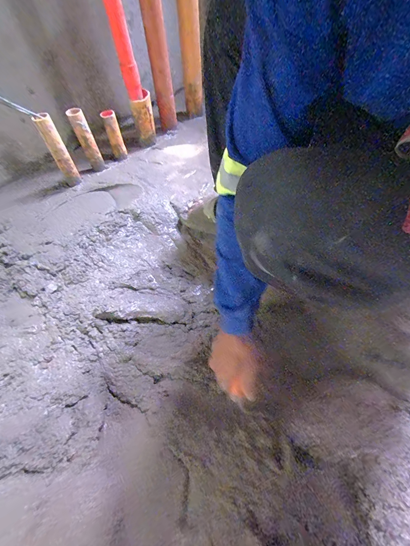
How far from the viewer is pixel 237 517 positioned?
0.354 metres

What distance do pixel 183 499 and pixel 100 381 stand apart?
0.241 metres

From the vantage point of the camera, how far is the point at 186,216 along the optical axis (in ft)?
2.279

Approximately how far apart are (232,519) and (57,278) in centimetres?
55.6

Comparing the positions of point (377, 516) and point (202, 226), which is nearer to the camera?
point (377, 516)

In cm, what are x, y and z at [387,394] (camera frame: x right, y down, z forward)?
(33.2, 22.2, 47.9)

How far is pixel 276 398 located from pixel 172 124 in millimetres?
963

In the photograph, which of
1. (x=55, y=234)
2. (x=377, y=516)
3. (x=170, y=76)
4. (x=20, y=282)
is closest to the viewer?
(x=377, y=516)

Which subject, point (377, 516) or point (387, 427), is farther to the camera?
point (387, 427)

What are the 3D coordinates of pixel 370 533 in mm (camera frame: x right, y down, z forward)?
(224, 353, 355)

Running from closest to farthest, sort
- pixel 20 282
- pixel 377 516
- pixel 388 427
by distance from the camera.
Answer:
pixel 377 516 < pixel 388 427 < pixel 20 282

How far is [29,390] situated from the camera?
47.5 centimetres

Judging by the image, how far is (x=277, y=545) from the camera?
1.114 feet

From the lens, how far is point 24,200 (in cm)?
75.9

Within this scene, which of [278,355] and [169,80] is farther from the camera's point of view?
[169,80]

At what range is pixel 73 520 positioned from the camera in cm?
36.6

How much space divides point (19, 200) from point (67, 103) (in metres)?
0.407

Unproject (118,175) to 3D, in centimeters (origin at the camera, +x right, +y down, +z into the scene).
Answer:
(-26.4, -29.9, 81.0)

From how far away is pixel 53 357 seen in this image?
51.2 centimetres

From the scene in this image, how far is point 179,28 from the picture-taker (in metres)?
0.844

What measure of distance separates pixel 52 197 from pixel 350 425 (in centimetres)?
88.6

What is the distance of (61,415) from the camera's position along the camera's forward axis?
0.456m

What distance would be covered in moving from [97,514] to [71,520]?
34mm
